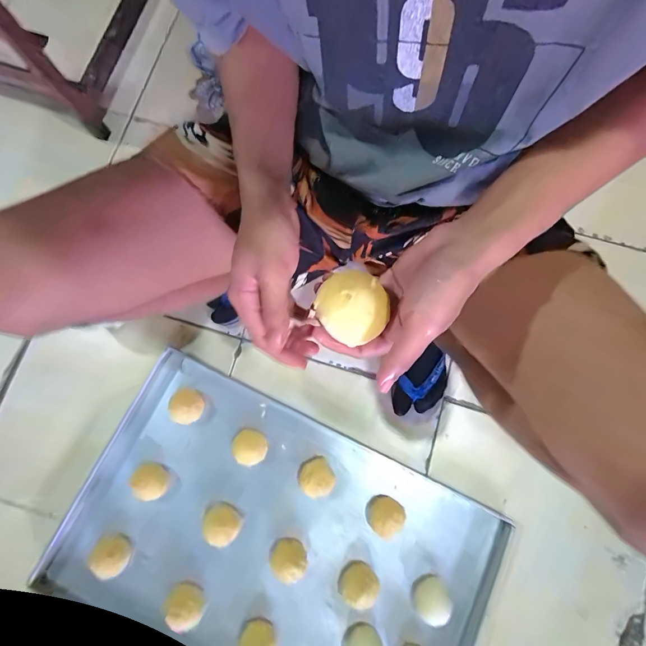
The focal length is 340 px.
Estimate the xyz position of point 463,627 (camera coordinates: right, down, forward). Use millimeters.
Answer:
(236, 512, 563)

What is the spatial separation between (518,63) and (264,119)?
0.194 meters

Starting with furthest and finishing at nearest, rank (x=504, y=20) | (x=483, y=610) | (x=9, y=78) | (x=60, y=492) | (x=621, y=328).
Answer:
1. (x=9, y=78)
2. (x=60, y=492)
3. (x=483, y=610)
4. (x=621, y=328)
5. (x=504, y=20)

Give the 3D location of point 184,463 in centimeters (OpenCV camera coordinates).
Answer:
(-25.7, 26.0, 62.1)

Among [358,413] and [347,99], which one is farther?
[358,413]

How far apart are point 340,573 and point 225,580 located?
19.9cm

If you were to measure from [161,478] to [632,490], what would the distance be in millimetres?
624

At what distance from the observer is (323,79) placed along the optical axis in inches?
10.72

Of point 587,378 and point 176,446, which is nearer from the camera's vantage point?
point 587,378

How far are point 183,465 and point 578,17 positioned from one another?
72.7cm

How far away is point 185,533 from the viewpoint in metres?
0.596

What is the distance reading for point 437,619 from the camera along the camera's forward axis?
546 mm

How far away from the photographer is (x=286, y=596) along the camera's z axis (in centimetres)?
58.9

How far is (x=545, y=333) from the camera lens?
33.8 centimetres

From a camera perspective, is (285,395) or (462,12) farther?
(285,395)

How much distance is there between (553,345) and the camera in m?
0.326

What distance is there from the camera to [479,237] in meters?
0.235

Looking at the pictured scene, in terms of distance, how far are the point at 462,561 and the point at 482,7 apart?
29.03 inches

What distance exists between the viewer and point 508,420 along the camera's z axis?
34.3 cm

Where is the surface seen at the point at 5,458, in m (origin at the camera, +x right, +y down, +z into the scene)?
(-0.612, 0.262, 0.647)

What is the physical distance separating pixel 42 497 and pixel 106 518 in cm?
14.3

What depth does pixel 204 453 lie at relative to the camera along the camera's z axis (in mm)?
623

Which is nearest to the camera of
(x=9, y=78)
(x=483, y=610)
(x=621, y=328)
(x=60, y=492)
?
(x=621, y=328)
